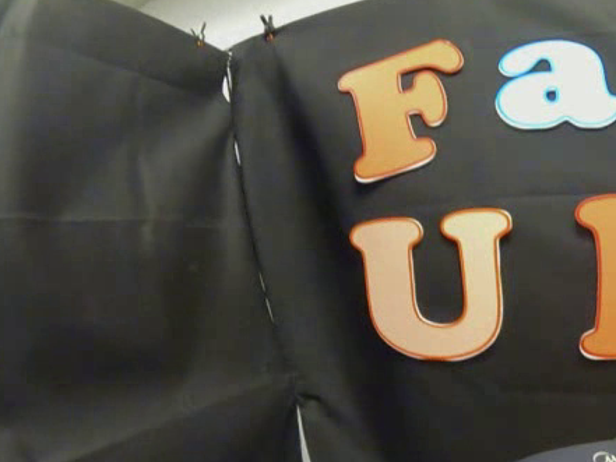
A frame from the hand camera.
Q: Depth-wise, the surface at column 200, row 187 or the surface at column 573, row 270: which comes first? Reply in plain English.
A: The surface at column 573, row 270 is the nearer one.
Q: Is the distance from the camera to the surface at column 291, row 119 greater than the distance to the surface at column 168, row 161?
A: yes
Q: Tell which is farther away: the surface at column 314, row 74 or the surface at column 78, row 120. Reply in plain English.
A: My answer is the surface at column 314, row 74.
